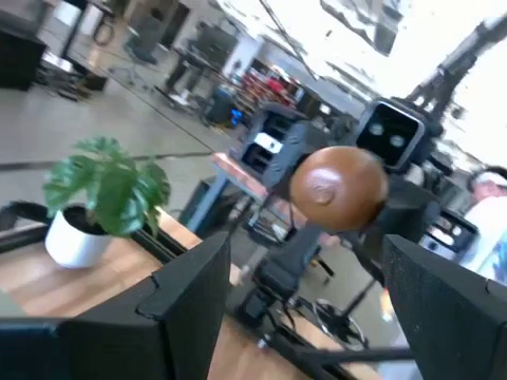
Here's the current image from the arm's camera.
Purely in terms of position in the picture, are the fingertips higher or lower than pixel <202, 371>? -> higher
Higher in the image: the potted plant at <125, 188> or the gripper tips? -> the potted plant at <125, 188>
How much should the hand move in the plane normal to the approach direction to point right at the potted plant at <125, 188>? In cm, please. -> left 22.4, down 10.5
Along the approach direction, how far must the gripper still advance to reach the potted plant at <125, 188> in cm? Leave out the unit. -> 36.3
